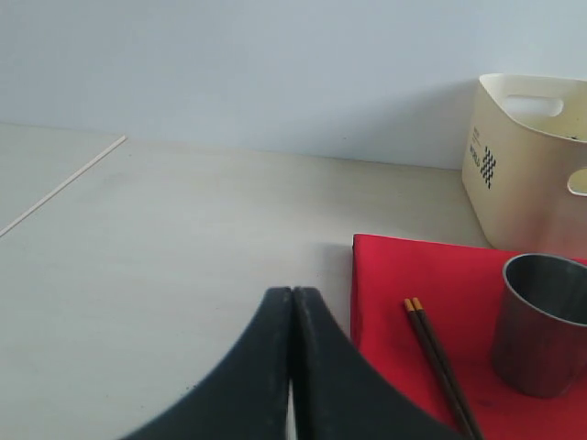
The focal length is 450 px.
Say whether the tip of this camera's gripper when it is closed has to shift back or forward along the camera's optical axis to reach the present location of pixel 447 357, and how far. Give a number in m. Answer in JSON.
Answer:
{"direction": "forward", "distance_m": 0.202}

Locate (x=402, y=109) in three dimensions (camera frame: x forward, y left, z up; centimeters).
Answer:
(59.9, -14.6, 11.9)

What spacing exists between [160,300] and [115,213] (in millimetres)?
156

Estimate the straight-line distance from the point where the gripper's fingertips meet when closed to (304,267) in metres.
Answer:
0.315

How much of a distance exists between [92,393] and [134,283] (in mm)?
110

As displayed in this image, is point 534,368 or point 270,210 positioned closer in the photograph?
point 534,368

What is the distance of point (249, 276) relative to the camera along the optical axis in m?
0.418

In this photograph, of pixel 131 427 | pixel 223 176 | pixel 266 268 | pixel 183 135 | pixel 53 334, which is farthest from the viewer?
pixel 183 135

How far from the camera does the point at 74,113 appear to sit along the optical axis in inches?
26.56

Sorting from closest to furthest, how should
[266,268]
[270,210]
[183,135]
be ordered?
[266,268], [270,210], [183,135]

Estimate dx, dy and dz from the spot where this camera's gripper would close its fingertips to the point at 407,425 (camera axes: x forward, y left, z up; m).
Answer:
(-0.058, -0.014, 0.001)

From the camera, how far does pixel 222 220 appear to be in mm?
496

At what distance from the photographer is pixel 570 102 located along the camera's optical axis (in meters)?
0.558

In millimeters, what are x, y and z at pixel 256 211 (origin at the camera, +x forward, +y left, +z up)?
(514, 41, -13)

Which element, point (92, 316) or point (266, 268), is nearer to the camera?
point (92, 316)

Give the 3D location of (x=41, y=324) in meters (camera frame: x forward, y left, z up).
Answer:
(0.359, 0.197, -0.098)

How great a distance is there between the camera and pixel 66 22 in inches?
23.69

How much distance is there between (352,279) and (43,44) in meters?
0.531

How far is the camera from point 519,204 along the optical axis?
1.436 feet

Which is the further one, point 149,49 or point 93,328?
point 149,49

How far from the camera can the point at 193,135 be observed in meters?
0.665

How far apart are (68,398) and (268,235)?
0.232m

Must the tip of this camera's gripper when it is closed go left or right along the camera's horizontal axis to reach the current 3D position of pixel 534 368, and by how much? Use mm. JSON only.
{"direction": "right", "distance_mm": 154}

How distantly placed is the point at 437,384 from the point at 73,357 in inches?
10.22

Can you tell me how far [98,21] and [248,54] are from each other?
200mm

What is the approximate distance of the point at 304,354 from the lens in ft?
0.279

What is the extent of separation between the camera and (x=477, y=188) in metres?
0.522
